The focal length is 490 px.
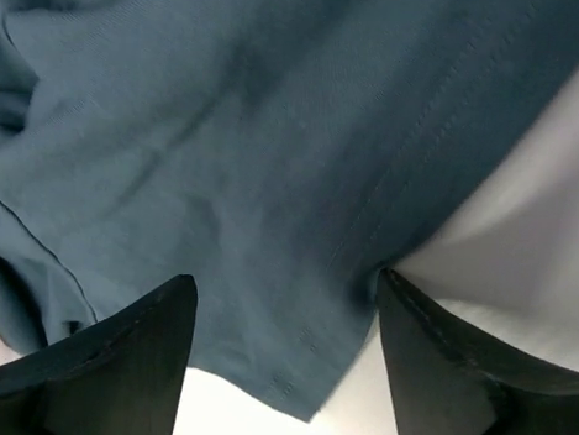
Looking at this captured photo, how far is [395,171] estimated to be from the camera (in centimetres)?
12.7

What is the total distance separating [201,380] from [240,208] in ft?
0.372

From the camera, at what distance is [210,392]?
23.1cm

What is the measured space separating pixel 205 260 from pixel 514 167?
0.350 ft

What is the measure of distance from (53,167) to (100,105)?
4.0 centimetres

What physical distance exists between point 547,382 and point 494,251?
2.53 inches

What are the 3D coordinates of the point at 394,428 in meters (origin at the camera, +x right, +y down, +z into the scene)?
(0.039, 0.078, 0.178)

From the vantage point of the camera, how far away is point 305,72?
12.3 centimetres

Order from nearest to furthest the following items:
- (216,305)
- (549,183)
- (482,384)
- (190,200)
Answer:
(482,384) → (549,183) → (190,200) → (216,305)

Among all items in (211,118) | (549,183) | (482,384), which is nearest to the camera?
(482,384)

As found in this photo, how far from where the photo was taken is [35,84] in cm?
17.8

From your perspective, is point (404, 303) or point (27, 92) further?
point (27, 92)

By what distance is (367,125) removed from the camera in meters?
0.125

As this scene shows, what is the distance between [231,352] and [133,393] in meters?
0.101

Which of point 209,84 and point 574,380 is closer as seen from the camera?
point 574,380

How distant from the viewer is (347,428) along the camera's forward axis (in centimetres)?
19.1

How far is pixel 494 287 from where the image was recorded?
13.2cm

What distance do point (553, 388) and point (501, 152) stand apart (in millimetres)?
64

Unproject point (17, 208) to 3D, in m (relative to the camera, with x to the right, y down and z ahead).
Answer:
(-0.106, -0.004, 0.193)

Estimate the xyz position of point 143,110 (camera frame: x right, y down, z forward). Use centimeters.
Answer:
(-4.1, -3.0, 14.0)

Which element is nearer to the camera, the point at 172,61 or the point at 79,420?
the point at 79,420

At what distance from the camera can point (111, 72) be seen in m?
0.139

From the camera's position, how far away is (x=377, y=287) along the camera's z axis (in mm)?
148
